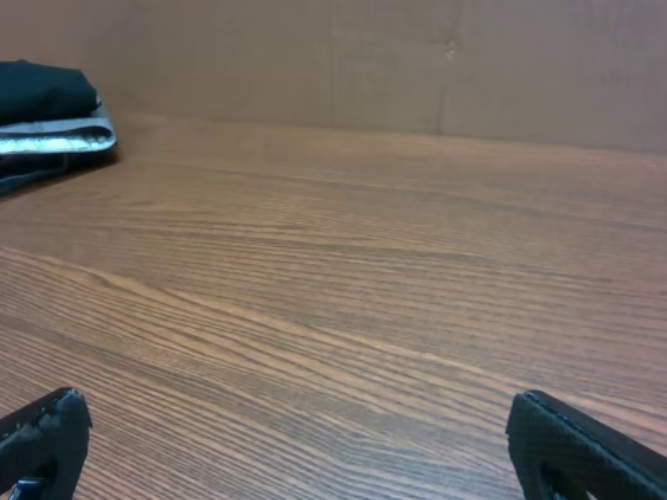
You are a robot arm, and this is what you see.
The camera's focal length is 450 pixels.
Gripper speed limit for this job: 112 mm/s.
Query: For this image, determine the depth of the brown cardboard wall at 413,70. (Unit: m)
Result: 0.571 m
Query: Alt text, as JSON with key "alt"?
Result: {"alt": "Dark folded fabric at the left edge of a wood-grain table, seen between two black gripper fingers"}
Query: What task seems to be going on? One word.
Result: Folding
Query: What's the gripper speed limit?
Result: 112 mm/s
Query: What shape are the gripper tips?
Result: Tapered with rounded ends
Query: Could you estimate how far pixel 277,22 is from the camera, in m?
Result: 0.587 m
